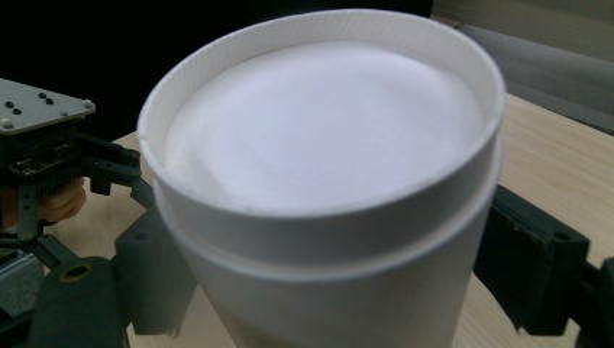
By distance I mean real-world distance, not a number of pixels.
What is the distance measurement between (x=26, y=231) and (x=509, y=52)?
1.835 meters

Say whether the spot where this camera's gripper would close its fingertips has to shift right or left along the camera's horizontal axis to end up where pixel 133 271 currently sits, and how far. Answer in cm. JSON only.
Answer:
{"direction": "left", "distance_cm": 4.5}

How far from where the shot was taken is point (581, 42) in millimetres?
1257

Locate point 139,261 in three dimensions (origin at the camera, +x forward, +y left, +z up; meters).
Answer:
(0.065, 0.034, -0.018)

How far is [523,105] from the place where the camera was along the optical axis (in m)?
0.408

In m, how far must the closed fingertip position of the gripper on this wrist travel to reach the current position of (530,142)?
0.356

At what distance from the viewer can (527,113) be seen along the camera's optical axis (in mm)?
395

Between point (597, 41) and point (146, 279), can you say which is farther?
point (597, 41)

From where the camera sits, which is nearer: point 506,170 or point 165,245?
point 165,245

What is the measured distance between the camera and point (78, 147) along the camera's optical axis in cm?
27.8

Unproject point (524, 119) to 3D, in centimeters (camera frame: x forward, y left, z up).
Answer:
(38.8, -27.3, 6.9)

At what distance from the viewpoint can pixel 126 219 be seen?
0.369m

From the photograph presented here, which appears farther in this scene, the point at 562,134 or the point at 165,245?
the point at 562,134

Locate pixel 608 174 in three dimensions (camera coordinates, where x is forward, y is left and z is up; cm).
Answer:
(31.5, -30.6, 0.0)

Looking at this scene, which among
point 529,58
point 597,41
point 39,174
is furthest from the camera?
point 529,58

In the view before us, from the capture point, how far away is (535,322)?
0.068 meters

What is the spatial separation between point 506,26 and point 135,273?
5.898ft

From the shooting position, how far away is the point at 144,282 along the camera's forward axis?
0.215 ft

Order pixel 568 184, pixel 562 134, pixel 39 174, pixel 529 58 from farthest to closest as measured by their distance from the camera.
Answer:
pixel 529 58
pixel 562 134
pixel 568 184
pixel 39 174

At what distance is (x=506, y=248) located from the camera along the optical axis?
7.3 cm

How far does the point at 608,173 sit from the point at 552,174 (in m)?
0.051

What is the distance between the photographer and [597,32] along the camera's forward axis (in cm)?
120.8

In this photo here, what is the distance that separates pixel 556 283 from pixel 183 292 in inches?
3.21

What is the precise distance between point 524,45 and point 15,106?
5.871 feet

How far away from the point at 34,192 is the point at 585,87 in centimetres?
182.8

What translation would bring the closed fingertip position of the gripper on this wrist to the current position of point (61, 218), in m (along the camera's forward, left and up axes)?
(0.194, 0.249, -0.035)

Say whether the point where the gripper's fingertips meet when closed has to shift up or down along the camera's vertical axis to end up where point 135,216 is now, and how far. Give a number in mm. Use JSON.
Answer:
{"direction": "down", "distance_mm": 41}
